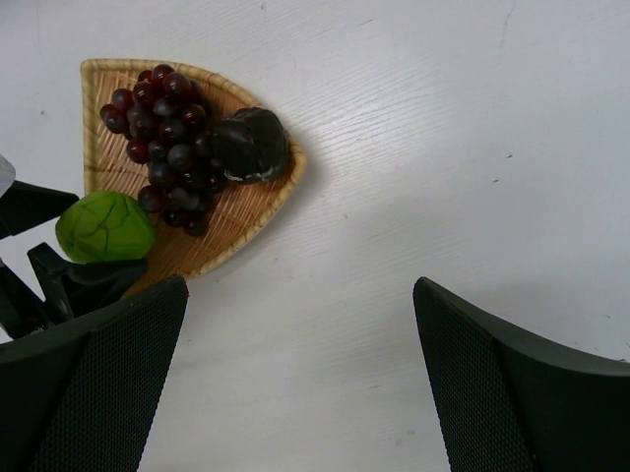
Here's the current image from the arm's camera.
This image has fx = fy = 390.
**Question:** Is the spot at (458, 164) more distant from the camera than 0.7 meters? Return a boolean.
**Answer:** False

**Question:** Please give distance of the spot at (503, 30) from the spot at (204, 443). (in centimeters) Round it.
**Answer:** 48 centimeters.

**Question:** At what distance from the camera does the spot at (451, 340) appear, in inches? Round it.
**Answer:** 4 inches.

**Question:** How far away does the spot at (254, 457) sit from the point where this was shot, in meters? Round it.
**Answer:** 0.39 meters.

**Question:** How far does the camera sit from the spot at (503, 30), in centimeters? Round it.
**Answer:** 30 centimeters.

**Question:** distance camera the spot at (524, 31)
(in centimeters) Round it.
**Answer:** 30 centimeters.

